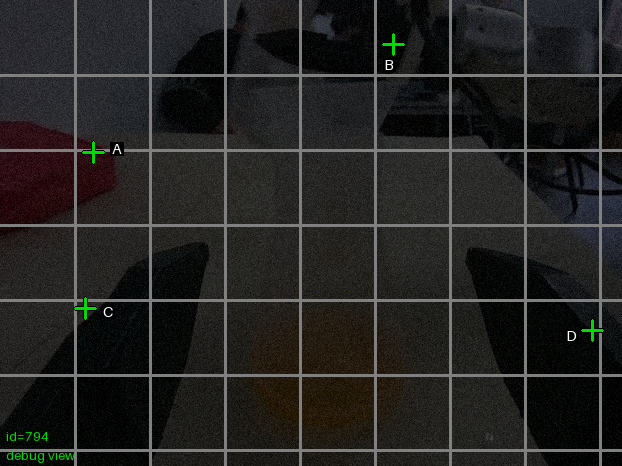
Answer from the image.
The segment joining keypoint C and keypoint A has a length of 0.299 metres.
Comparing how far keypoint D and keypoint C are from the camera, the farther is keypoint C.
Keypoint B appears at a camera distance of 0.230 metres.
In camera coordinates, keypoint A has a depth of 0.486 metres.
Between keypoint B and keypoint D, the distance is 0.214 metres.
